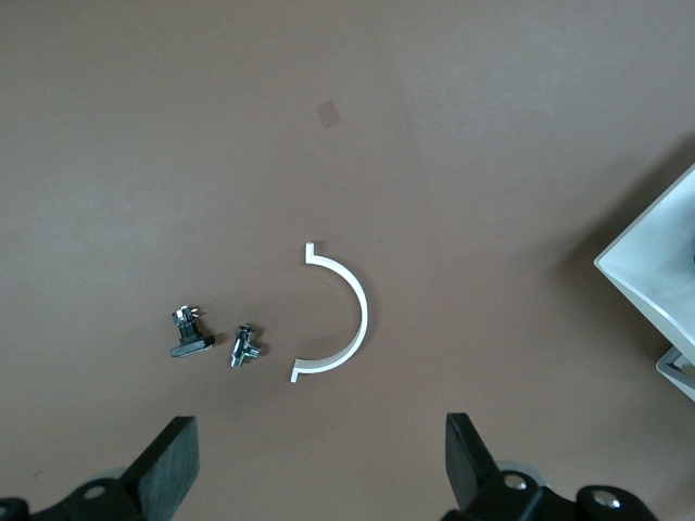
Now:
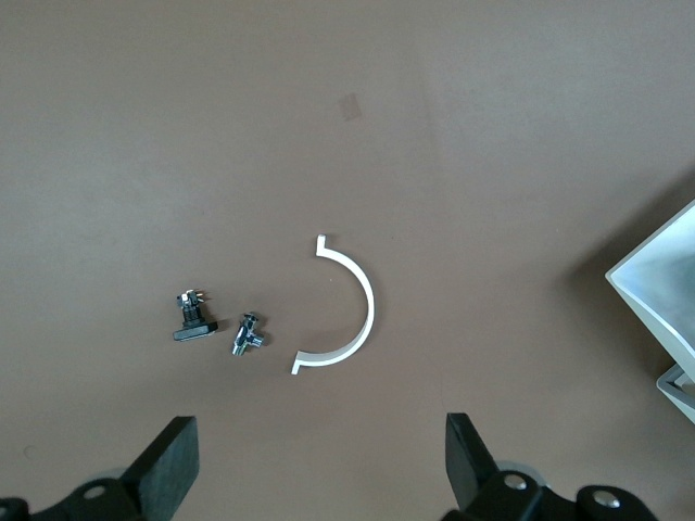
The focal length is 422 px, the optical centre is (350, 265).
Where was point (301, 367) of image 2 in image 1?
[299, 375]
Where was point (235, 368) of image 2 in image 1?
[234, 380]
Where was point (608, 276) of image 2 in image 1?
[597, 263]
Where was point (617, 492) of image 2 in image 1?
on the gripper
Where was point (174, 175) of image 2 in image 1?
[160, 194]
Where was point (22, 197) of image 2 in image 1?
[13, 226]
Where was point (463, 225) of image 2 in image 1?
[449, 222]
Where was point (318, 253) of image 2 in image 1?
[308, 260]
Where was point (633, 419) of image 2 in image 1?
[636, 404]
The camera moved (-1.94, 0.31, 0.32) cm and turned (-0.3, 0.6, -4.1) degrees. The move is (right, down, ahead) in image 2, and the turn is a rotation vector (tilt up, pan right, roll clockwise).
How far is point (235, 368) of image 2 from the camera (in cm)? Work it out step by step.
Match in image 1: (234, 380)
Lens distortion: small
With the camera's turn undone = (234, 380) rotated by (0.3, -0.6, 4.1) degrees = (222, 369)
Disparity in x = 222 - 235 = -13 px
Pixels from centre = 222 - 350 = -128 px
Depth = (focal length * move right - pixels from centre * move ahead) / disparity = (422 * (-1.94) - (-128) * 0.32) / (-13) = (-818.68 - (-40.96)) / (-13) = -777.72 / (-13) = 59.8 cm
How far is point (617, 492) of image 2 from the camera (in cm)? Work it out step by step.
Match in image 1: it moves with the camera, so can't triangulate
Estimated depth ≈ 9.6 cm
